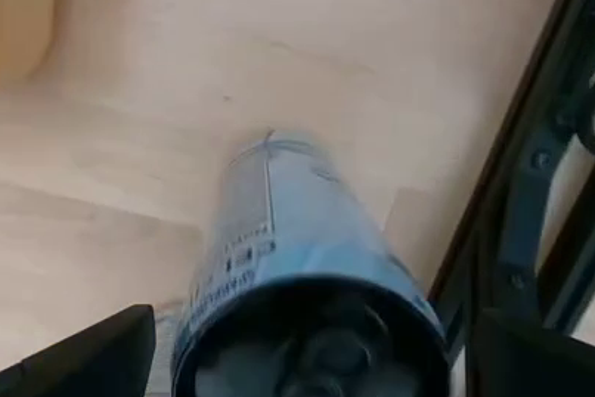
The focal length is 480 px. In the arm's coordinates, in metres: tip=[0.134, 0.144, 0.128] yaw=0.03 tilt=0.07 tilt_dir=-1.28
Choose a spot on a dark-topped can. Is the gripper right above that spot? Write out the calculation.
Dark-topped can: pixel (306, 369)
Going straight down, the gripper lands at: (318, 318)
Offset right in the picture ≈ -0.003 m
Offset up in the picture ≈ -0.007 m
Picture right, in the arm's axes = (cos(yaw), sin(yaw)) = (cos(0.03), sin(0.03)) = (1.000, 0.030)
Picture up, in the arm's axes = (-sin(yaw), cos(yaw)) = (-0.030, 1.000)
Move = offset right × picture right + offset up × picture up = -0.003 × (1.000, 0.030) + (-0.007) × (-0.030, 1.000) = (-0.003, -0.007) m
New position = tip + move = (0.134, 0.144) + (-0.003, -0.007) = (0.131, 0.137) m
Distance to move = √((-0.003)² + (-0.007)²) = 0.008 m
Lined up (within 0.02 m)? 0.008 < 0.02, so yes
